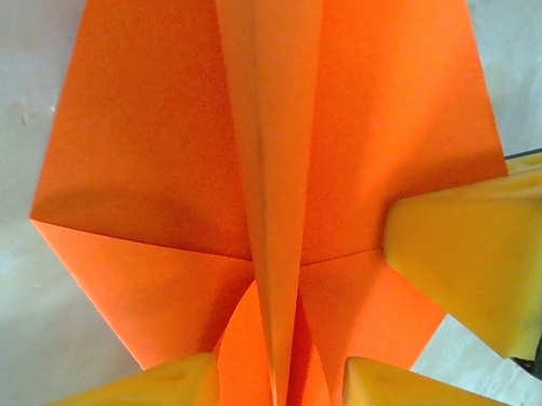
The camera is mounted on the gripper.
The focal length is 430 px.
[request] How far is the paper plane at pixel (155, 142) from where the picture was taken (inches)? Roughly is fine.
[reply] 3
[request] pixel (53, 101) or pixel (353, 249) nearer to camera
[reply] pixel (53, 101)
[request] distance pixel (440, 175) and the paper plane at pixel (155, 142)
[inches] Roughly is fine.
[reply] 3
